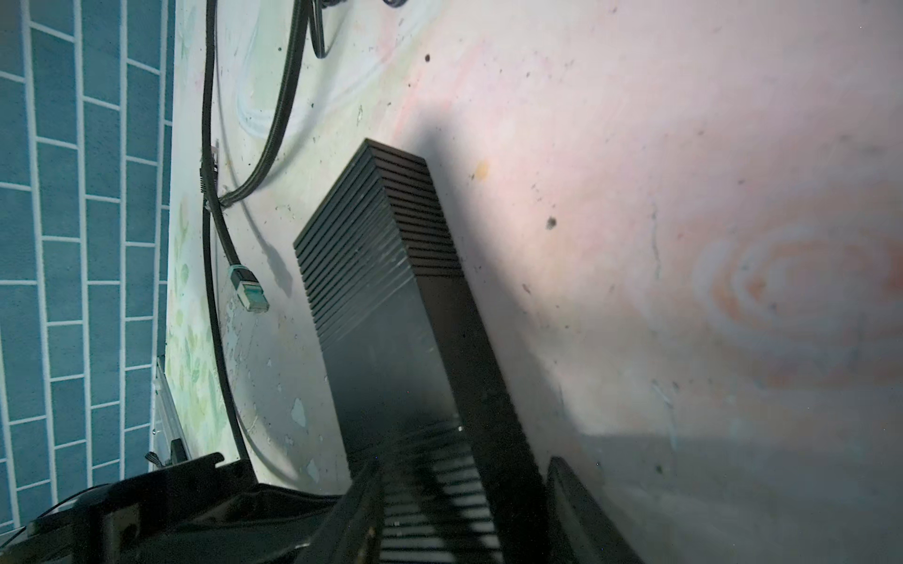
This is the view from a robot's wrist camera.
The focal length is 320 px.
Subtracting the camera distance of the switch at (391,302) from that of the spare plug at (249,293), is the result positive or negative? -> positive
To get the spare plug at (249,293) sharp after focusing on the switch at (391,302), would the focus have to move farther out? -> yes
On a mirror-reversed display of this view, which side of the spare plug at (249,293) would the switch at (391,302) show up on, right or left? -> left
Are both of these false from the camera's view: 'the spare plug at (249,293) is right of the gripper' and 'the gripper is left of the spare plug at (249,293)'? -> yes
